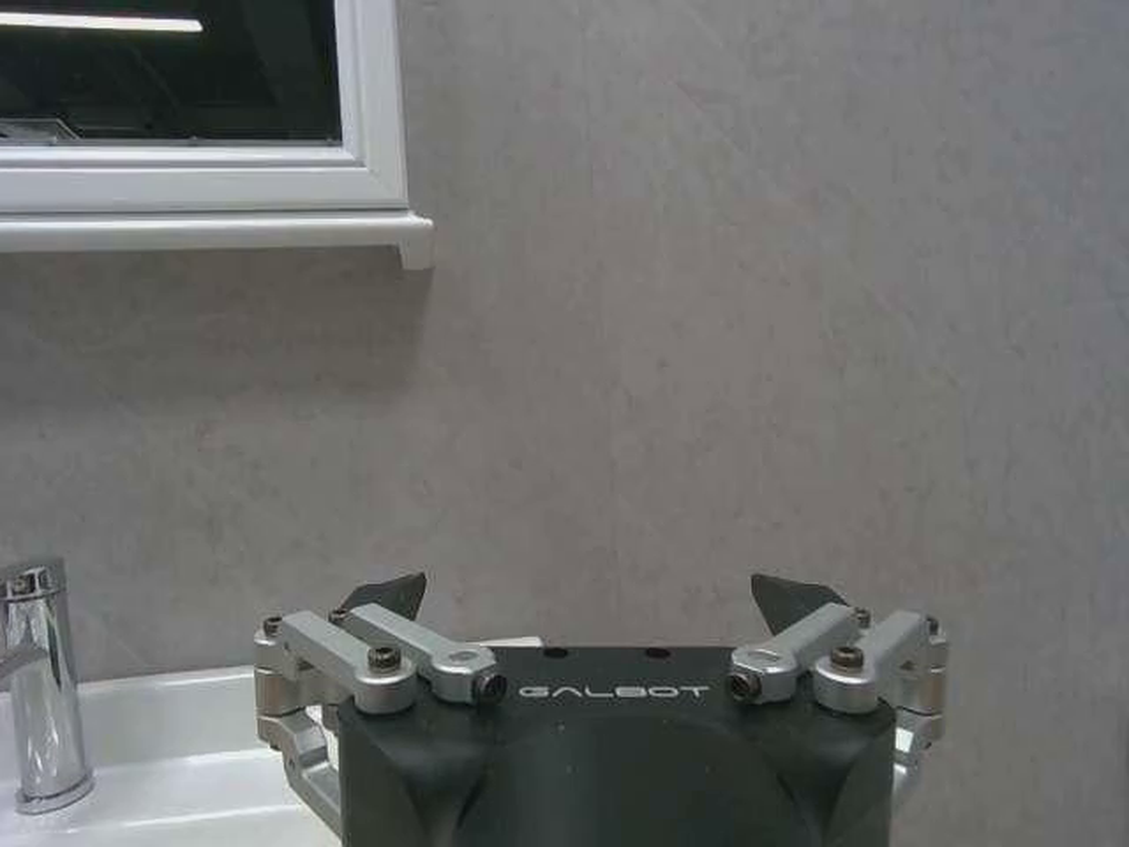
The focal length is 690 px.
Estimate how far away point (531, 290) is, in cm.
64.5
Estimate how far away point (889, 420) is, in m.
0.69
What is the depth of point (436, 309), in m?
0.64
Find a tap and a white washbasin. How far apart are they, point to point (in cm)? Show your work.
Tap: pixel (37, 657), depth ~ 50.8 cm
White washbasin: pixel (186, 777), depth ~ 56.1 cm
Gap in the image plane ~ 14.2 cm
Depth gap = 56.1 - 50.8 = 5.3 cm
Straight-line distance = sqrt(gap in the image plane**2 + depth gap**2) = sqrt(14.2**2 + 5.3**2) = 15.2 cm
